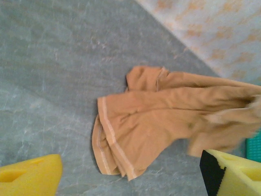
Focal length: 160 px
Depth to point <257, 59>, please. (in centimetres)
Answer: 56.9 cm.
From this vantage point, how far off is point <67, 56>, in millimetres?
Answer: 316 mm.
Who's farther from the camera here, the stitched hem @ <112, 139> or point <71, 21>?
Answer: Point <71, 21>.
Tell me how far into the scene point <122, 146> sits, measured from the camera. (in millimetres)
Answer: 301 mm.
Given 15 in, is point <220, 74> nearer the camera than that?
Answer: Nope.
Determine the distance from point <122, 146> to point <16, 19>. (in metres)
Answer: 0.296 m.
